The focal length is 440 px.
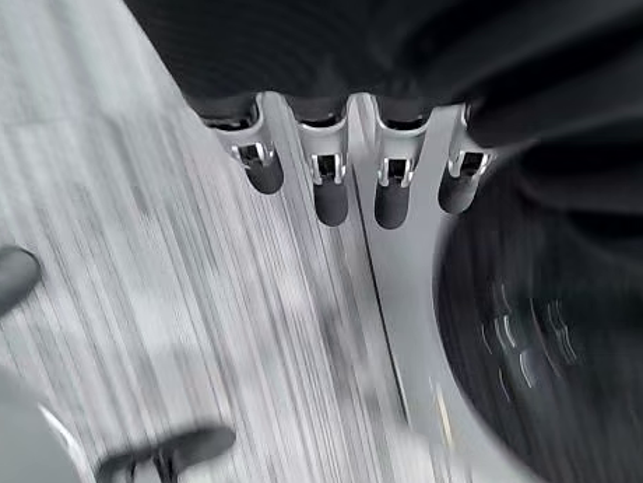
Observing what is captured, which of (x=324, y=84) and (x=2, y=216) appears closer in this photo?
(x=324, y=84)

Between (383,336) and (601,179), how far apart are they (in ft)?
2.332

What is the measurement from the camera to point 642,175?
0.070 m

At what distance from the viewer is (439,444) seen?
2.641ft

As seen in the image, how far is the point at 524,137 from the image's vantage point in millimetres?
76

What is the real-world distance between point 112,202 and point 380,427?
55.6 centimetres

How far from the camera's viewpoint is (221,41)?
2.89 inches

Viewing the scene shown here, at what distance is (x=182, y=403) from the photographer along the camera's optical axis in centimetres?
63.6

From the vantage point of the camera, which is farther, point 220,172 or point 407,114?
point 220,172

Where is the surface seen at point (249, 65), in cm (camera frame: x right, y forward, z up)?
(-1.2, 7.9, 2.9)

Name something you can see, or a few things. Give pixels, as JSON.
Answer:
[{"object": "door", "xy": [572, 381]}]

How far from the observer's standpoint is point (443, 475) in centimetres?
80.7

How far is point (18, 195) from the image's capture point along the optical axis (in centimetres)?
58.3

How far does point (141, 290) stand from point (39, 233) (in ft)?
0.438

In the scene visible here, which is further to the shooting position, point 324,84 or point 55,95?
point 55,95

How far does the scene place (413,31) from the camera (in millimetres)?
66

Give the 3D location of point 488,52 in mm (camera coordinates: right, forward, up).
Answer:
(24, 63, 27)

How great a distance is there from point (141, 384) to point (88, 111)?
1.193ft
